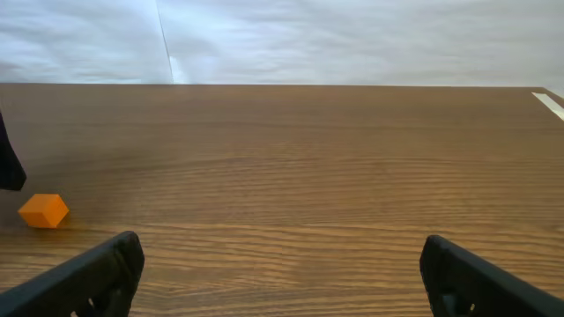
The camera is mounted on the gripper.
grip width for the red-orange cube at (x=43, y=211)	4 cm
